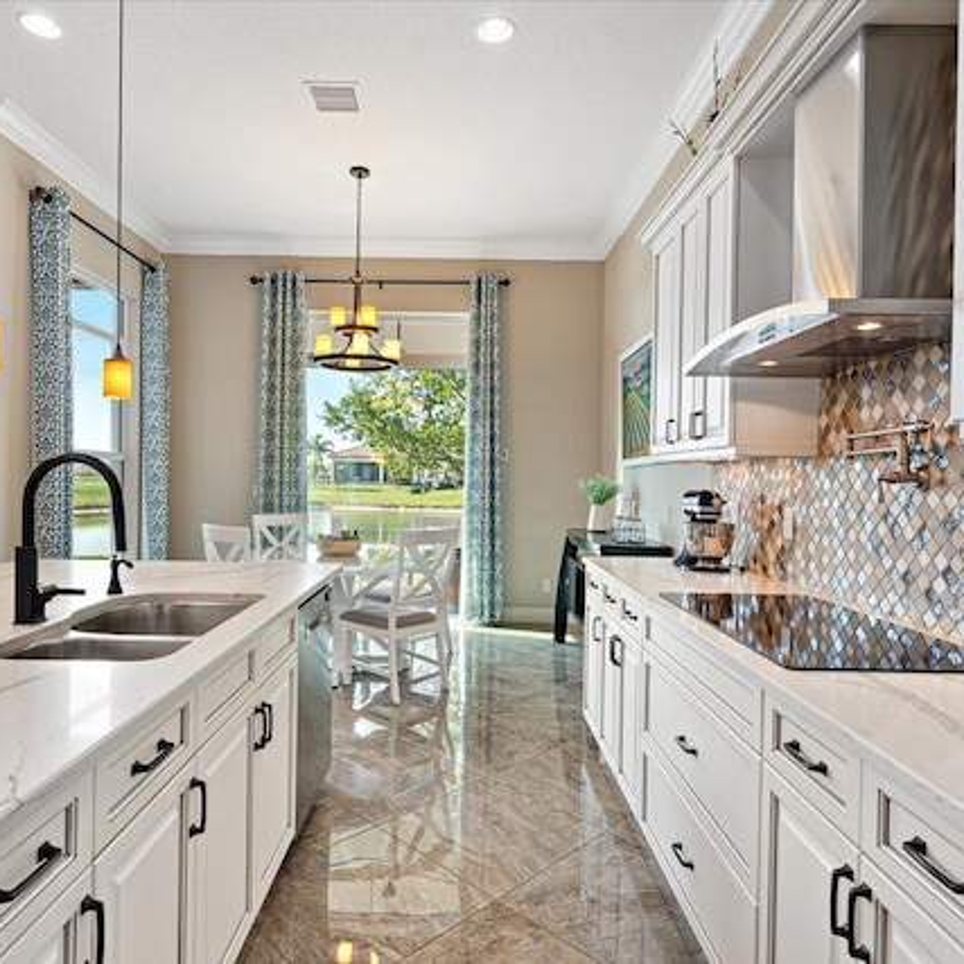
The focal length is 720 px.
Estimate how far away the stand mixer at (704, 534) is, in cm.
300.8
